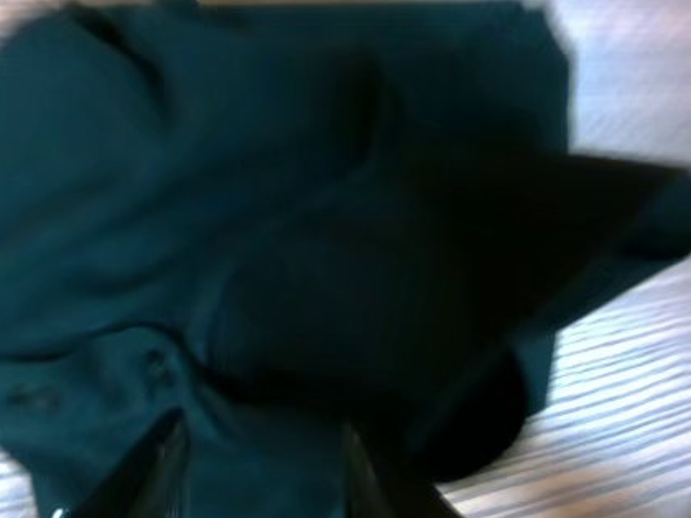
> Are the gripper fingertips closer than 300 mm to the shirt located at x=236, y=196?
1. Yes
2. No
1. Yes
